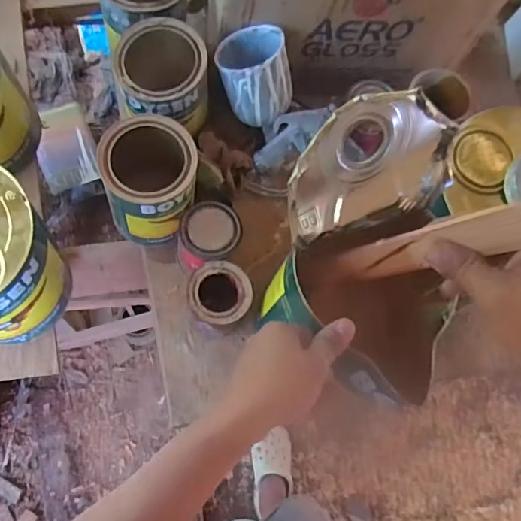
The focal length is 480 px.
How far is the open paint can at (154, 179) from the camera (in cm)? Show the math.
Opposite edges: (148, 114), (148, 245)
Physical size ≈ 15.5 cm
Size in pixels = 245 - 114 = 131 px
Distance from the camera = focal length · physical size / size in pixels = 480 · 15.5 / 131 = 56.8 cm
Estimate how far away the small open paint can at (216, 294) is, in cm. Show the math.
Opposite edges: (221, 260), (221, 328)
Physical size ≈ 8.3 cm
Size in pixels = 328 - 260 = 68 px
Distance from the camera = focal length · physical size / size in pixels = 480 · 8.3 / 68 = 58.6 cm
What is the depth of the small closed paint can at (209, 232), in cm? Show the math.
Opposite edges: (201, 201), (201, 266)
Physical size ≈ 8.1 cm
Size in pixels = 266 - 201 = 65 px
Distance from the camera = focal length · physical size / size in pixels = 480 · 8.1 / 65 = 59.8 cm
